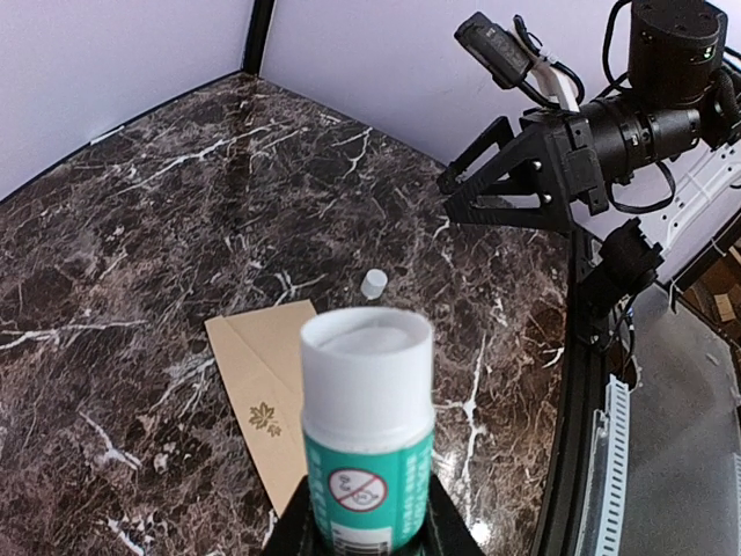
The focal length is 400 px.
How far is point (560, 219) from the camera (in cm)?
21.4
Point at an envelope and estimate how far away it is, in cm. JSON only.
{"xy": [256, 344], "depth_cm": 34.8}
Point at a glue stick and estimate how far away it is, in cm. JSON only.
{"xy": [366, 358], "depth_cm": 5.4}
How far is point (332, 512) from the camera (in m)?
0.06
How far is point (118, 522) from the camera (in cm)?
22.1
